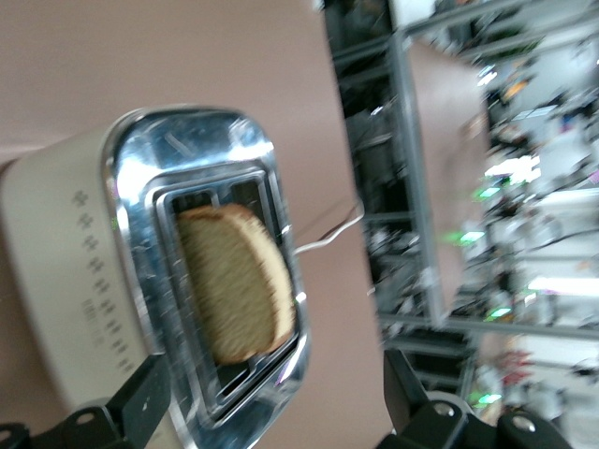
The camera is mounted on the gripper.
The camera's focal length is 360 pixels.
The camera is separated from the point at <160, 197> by 209 mm.
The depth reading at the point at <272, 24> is 613 mm.
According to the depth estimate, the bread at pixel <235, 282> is 230 mm from the camera.
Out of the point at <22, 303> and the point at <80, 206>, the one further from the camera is the point at <22, 303>.
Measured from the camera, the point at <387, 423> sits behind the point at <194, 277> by 687 mm.
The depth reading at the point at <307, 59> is 700 mm.
